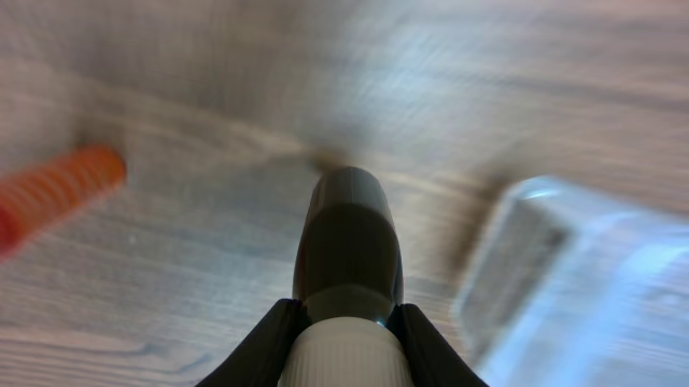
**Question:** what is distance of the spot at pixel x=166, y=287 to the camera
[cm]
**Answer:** 21.8 cm.

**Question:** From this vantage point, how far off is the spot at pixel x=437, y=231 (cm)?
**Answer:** 21.7 cm.

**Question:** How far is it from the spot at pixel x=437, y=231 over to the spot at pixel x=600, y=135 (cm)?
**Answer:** 11.0 cm.

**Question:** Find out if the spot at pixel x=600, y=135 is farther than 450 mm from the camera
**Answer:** No.

